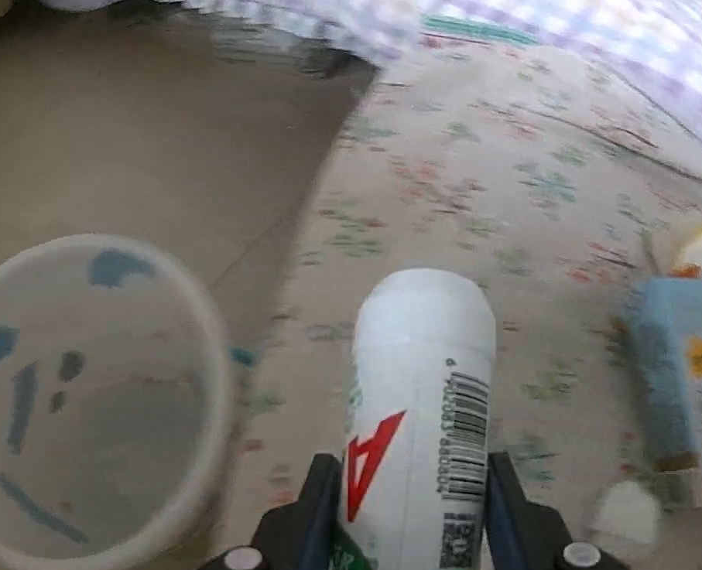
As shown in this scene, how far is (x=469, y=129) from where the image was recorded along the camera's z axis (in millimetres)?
328

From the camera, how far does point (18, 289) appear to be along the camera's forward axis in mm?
241

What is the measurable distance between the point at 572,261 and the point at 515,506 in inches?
8.60

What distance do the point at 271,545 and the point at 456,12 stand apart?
492 mm

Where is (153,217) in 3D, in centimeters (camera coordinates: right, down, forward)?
(-28.9, -10.4, 65.4)

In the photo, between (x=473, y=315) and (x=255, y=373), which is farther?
(x=255, y=373)

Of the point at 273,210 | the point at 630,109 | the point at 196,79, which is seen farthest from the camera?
the point at 196,79

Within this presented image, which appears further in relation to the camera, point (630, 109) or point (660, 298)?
point (630, 109)

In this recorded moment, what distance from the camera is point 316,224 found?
0.265 m

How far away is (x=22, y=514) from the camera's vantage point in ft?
0.730

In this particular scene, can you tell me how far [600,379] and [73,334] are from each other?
0.344m

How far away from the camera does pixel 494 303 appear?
240mm

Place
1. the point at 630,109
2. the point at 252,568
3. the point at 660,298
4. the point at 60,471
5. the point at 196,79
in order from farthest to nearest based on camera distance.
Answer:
the point at 196,79
the point at 630,109
the point at 60,471
the point at 660,298
the point at 252,568

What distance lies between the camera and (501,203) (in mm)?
288

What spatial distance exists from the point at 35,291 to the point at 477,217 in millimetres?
276

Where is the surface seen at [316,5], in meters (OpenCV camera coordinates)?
(-0.048, -0.326, 0.486)

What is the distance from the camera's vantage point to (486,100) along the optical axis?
1.155 ft

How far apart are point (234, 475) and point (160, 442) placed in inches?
6.06

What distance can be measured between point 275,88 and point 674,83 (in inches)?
28.23

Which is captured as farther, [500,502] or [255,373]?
[255,373]

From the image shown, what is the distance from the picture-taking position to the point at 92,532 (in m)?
0.268

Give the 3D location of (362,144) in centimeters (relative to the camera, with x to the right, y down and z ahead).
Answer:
(0.6, -9.4, 30.7)

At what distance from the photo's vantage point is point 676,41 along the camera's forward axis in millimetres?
326
